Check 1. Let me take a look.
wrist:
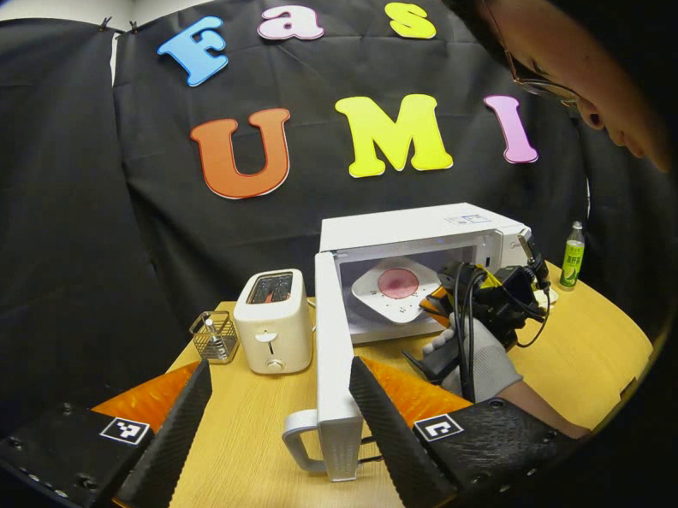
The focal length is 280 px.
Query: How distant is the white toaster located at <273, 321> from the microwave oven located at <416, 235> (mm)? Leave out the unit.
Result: 293
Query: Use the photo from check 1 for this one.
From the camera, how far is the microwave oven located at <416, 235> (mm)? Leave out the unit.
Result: 463
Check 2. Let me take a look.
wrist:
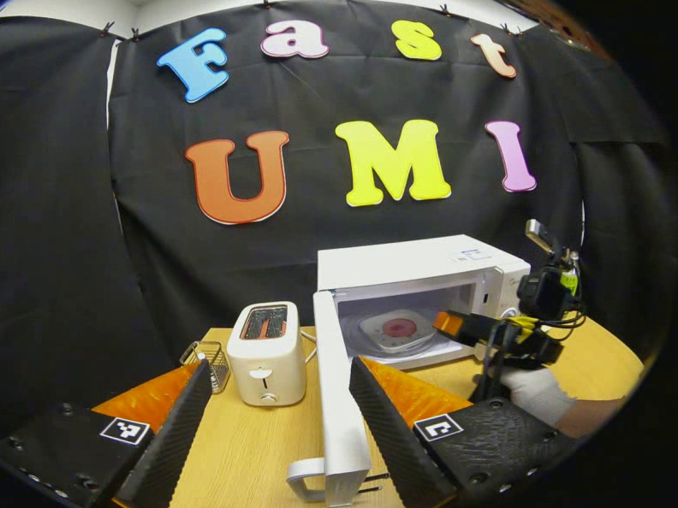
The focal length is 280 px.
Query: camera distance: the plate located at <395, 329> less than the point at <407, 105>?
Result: yes
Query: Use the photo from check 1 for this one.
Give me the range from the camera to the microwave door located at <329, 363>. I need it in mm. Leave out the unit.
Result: 192
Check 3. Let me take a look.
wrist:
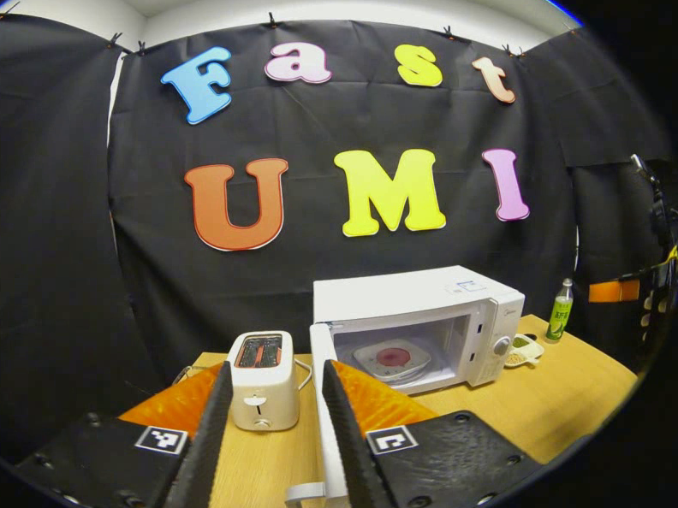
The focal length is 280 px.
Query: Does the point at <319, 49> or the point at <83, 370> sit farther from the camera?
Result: point at <319, 49>
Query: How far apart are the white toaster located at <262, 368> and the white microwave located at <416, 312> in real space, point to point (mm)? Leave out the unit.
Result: 276
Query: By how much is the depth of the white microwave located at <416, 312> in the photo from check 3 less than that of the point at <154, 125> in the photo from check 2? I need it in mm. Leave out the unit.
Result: 182
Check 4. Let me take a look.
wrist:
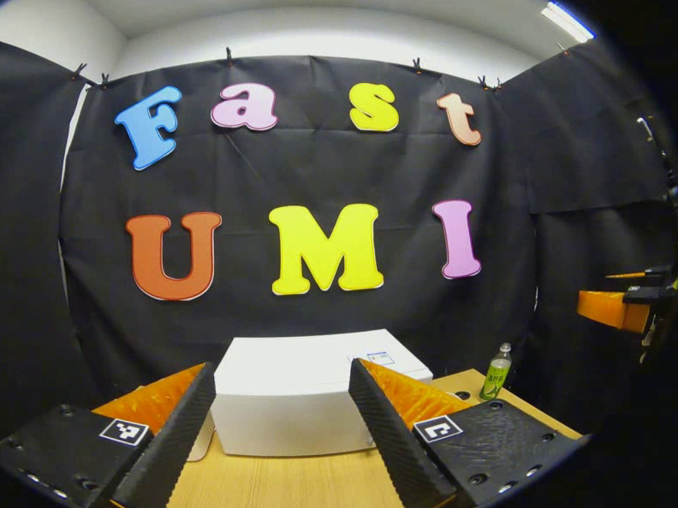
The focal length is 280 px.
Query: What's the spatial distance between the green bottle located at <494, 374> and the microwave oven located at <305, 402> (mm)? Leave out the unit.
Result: 505
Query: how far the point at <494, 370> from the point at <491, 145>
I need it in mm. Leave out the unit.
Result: 903
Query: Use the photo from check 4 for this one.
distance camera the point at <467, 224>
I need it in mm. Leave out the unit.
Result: 883
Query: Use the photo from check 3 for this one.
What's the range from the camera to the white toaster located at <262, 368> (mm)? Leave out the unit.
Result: 407
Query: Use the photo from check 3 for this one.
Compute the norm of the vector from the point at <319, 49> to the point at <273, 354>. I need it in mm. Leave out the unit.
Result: 1060
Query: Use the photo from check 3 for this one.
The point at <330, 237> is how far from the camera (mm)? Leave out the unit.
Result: 800
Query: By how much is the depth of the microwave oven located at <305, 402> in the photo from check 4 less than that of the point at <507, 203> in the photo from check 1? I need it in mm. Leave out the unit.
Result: 436
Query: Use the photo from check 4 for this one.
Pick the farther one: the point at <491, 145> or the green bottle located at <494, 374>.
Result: point at <491, 145>
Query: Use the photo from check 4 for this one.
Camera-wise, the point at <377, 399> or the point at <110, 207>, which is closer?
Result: point at <377, 399>
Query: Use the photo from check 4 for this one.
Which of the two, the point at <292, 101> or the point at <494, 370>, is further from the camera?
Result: point at <292, 101>
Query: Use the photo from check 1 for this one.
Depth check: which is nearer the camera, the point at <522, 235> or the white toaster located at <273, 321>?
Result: point at <522, 235>
